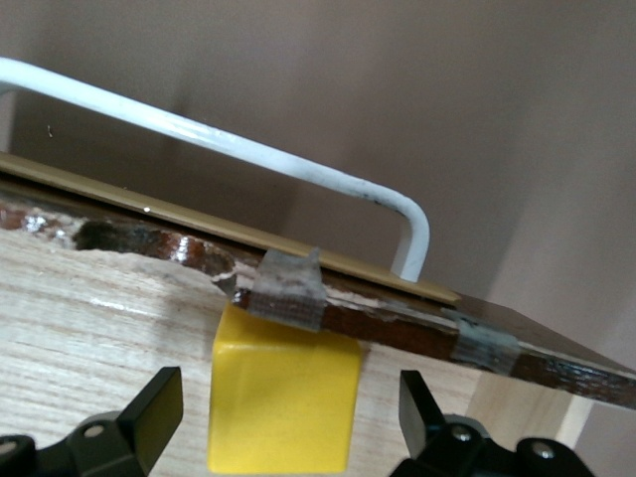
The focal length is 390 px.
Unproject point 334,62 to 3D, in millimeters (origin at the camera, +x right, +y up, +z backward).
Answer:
(9, 120, -258)

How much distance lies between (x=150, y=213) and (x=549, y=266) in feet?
1.009

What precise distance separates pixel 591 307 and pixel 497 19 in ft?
0.802

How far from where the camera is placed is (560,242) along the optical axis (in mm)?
307

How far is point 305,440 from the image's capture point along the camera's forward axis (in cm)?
13.6

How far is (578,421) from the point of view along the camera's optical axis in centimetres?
14.8

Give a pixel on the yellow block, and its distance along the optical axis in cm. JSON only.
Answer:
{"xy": [283, 402], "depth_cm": 13.2}

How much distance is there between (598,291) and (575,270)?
0.031m

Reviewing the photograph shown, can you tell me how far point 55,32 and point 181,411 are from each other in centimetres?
24.0

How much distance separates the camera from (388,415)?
0.197 meters

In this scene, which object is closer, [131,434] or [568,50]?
[131,434]

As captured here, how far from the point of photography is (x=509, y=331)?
0.127 meters

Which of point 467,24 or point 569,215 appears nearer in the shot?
point 467,24

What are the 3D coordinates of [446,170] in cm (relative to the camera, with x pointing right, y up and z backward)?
(9.3, 5.1, -28.3)

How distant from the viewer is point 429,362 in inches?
7.64

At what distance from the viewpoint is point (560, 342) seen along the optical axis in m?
0.147

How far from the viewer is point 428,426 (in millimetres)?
114

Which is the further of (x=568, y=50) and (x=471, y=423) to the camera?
(x=568, y=50)
